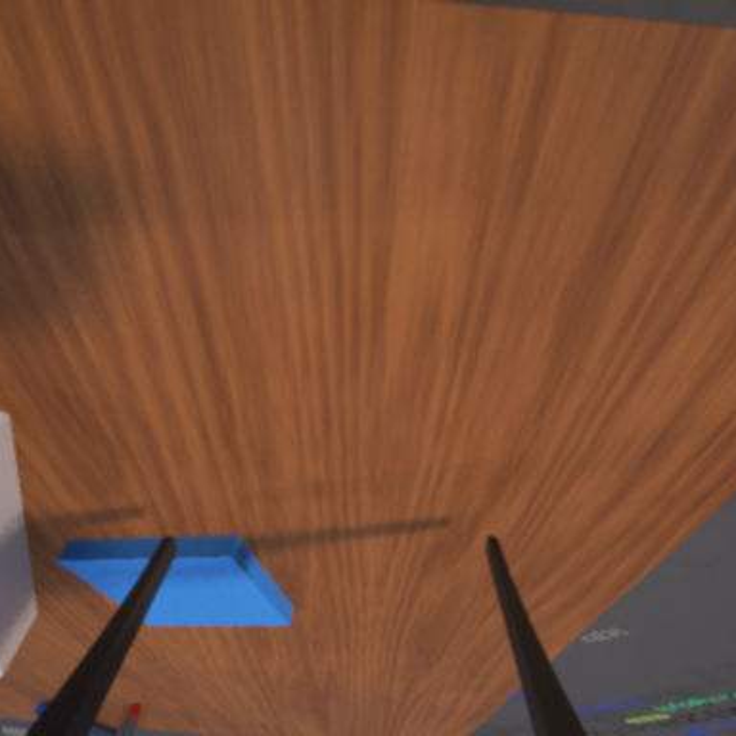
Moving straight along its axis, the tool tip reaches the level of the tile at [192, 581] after 1.8 cm.
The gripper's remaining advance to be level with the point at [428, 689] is 6.3 cm.
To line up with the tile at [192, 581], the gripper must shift left.
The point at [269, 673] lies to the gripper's left.
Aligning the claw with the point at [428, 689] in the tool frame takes 3.6 cm to the right and 16.4 cm down.
